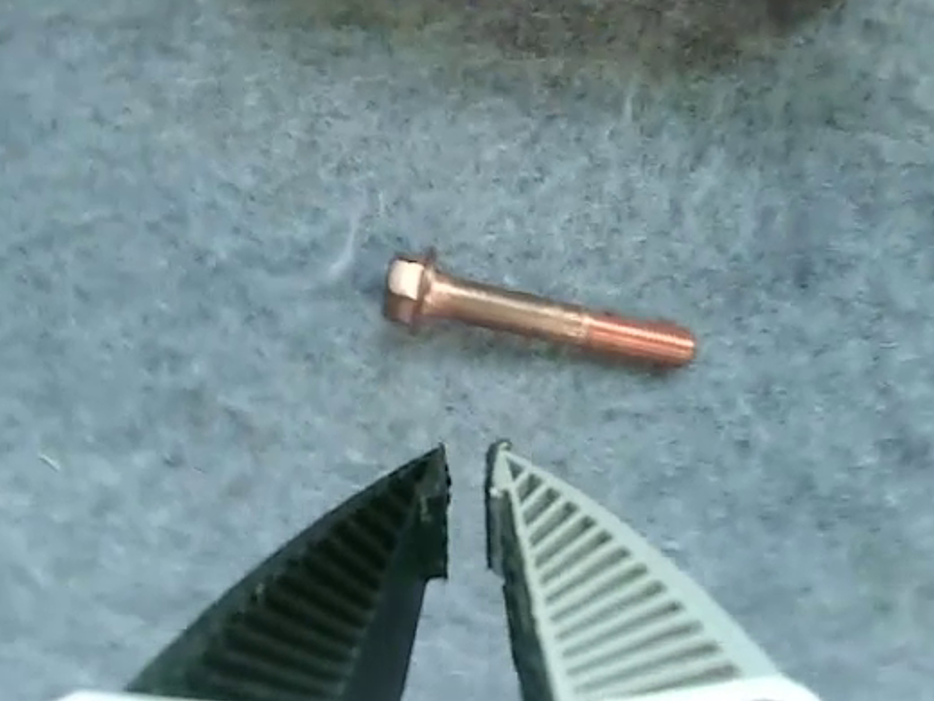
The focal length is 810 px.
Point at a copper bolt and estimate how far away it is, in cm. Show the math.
Position in the image: (421, 292)
Edges: (387, 285), (684, 329)
Size in pixels = sqrt((684 - 387)^2 + (329 - 285)^2) = 300 px
Physical size: about 7.1 cm
Depth = focal length * physical size / size in pixels = 810 * 7.1 / 300 = 19.2 cm
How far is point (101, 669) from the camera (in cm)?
18.4
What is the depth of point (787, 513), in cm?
20.0
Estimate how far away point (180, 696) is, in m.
0.080
